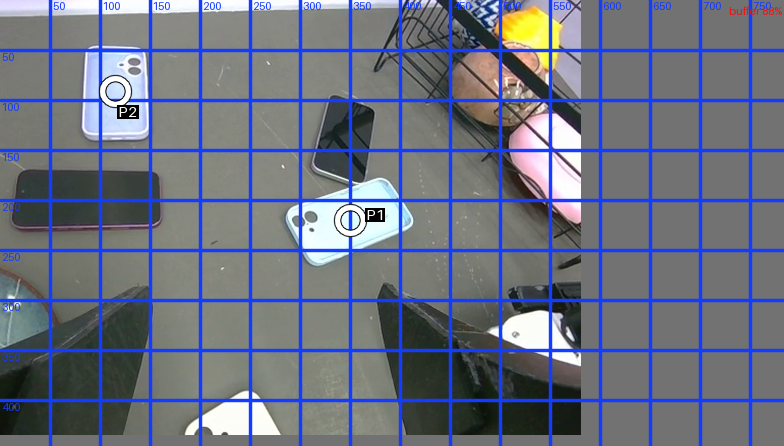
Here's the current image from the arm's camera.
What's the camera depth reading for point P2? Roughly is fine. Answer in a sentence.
From where the picture was taken, point P2 is about 499 mm away.
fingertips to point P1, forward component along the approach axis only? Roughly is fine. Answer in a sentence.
The remaining forward travel before the fingers are even with point P1 is 251 mm.
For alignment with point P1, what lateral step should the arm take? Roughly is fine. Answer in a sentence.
The side-to-side move that centers the gripper on point P1 is 105 mm right.
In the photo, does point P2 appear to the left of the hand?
Yes
